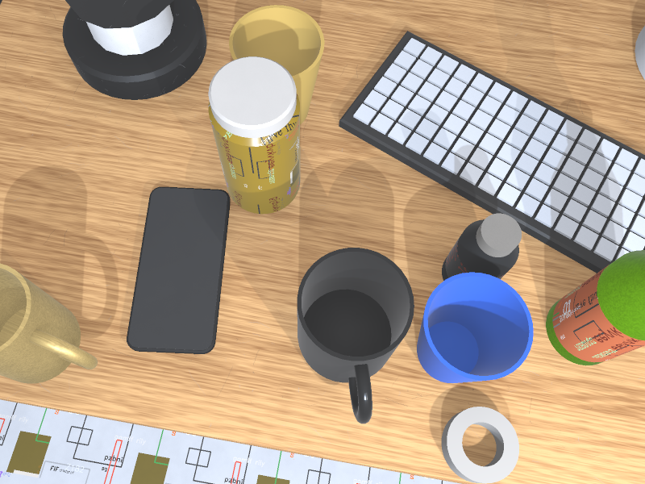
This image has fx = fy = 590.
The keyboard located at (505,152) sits 55 cm from the camera.
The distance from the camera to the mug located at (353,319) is 50 cm.
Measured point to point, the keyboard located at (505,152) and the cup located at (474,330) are 17 cm apart.
